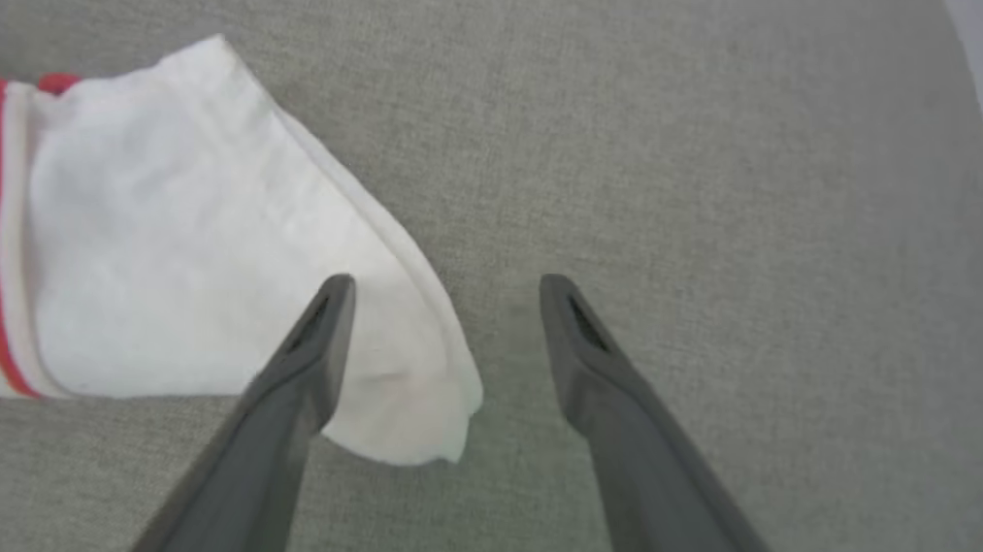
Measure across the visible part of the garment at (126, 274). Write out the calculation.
Real size ≈ 8.2 cm
Edges: (96, 395), (182, 50)
Size in pixels = √((182 − 96)² + (395 − 50)²) = 356 px
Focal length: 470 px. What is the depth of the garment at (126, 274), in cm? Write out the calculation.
Depth = focal length × real size ÷ size in pixels = 470 × 8.2 ÷ 356 = 10.8 cm
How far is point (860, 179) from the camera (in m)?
0.181
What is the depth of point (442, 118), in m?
0.154
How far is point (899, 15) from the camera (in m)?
0.224
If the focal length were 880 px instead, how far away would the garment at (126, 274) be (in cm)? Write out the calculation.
Depth = focal length × real size ÷ size in pixels = 880 × 8.2 ÷ 356 = 20.3 cm
